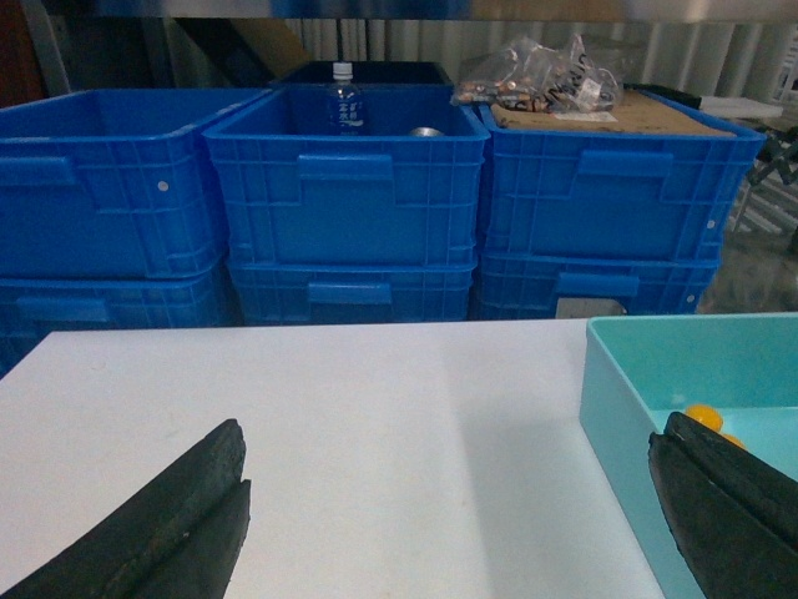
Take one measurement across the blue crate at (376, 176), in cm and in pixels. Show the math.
True span ≈ 28.6 cm
Edges: (220, 176), (478, 176)
Apparent span = 478 - 220 = 258 px
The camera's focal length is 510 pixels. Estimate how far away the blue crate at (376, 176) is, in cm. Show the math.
Depth = focal length * true span / apparent span = 510 * 28.6 / 258 = 56.5 cm
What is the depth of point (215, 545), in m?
0.085
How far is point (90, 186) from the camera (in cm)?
51.8
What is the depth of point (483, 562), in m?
0.337
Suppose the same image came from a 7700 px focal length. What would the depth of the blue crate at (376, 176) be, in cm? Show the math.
Depth = focal length * true span / apparent span = 7700 * 28.6 / 258 = 853.6 cm
